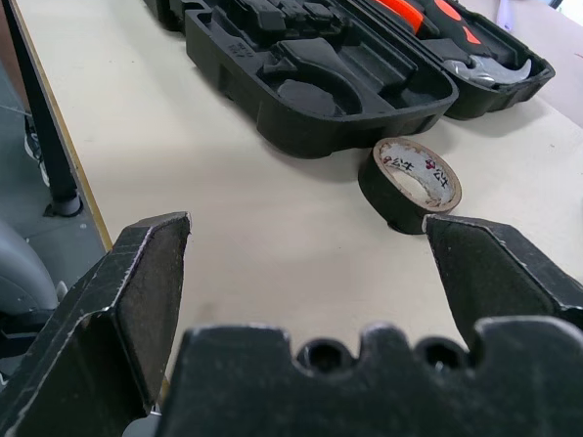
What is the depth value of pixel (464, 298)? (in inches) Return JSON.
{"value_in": 3.4}
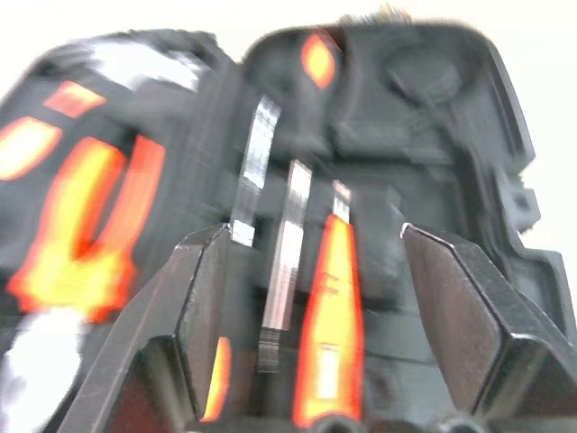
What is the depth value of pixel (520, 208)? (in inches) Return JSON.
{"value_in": 5.3}
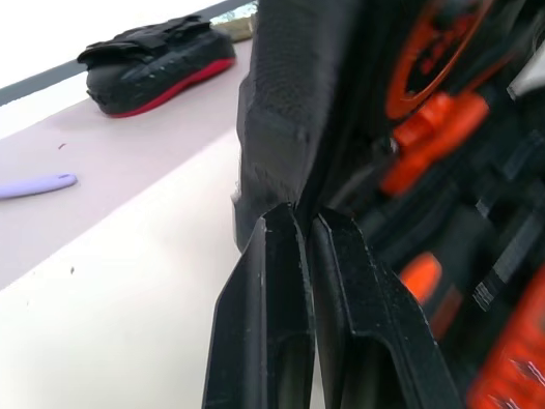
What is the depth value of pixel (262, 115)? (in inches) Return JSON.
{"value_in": 3.9}
